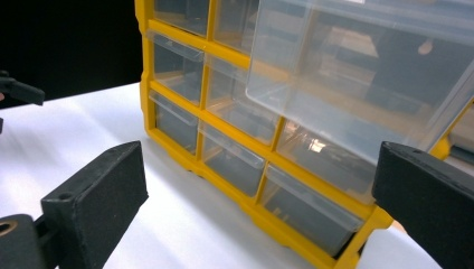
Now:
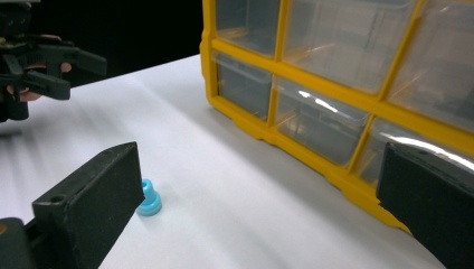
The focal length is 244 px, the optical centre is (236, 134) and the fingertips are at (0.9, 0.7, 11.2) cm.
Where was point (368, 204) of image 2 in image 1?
[269, 228]
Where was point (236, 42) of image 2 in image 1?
[170, 86]
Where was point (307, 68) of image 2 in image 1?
[224, 119]
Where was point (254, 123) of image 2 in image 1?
[184, 157]
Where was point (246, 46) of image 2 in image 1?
[178, 92]
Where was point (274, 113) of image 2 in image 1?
[201, 150]
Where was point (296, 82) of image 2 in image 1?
[216, 128]
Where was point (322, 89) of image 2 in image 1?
[234, 136]
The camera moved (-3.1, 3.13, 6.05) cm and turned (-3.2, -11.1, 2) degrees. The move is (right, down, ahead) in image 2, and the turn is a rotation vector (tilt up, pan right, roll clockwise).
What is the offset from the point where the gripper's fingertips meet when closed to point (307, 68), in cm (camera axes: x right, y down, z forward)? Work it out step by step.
Match in image 1: (224, 119)
Lens distortion: small
Without the rotation = (224, 119) rotated by (3.2, 11.1, -2) degrees = (271, 105)
Parallax in y = 105 - 68 = 37 px
Pixels from centre = 105 - 134 = -29 px
Depth = (focal length · move down - pixels from centre · move ahead) / parallax = (244 · 3.13 - (-29) · 6.05) / 37 = (763.72 - (-175.45)) / 37 = 939.17 / 37 = 25.4 cm
Right of the camera = (x - centre x) · depth / focal length = (307 - 236) · 25.4 / 244 = 7.4 cm
Down from the camera = (y - centre y) · depth / focal length = (68 - 134) · 25.4 / 244 = -6.9 cm
Offset = (right, down, depth) - fingertips = (7.4, -6.9, 25.4) - (0.9, 0.7, 11.2) = (6.5, -7.6, 14.2) cm
Between the fingers? no
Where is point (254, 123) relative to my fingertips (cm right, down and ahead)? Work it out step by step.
Match in image 1: (184, 157)
Lens distortion: small
Without the rotation = (184, 157) rotated by (3.2, 11.1, -2) degrees = (233, 144)
Parallax in x = 233 - 254 = -21 px
Pixels from centre = 233 - 236 = -3 px
Depth = (focal length · move right - pixels from centre · move ahead) / parallax = (244 · (-3.1) - (-3) · 6.05) / (-21) = (-756.4 - (-18.15)) / (-21) = -738.25 / (-21) = 35.2 cm
Right of the camera = (x - centre x) · depth / focal length = (254 - 236) · 35.2 / 244 = 2.6 cm
Down from the camera = (y - centre y) · depth / focal length = (123 - 134) · 35.2 / 244 = -1.6 cm
Offset = (right, down, depth) - fingertips = (2.6, -1.6, 35.2) - (0.9, 0.7, 11.2) = (1.7, -2.3, 24.0) cm
Between the fingers? no
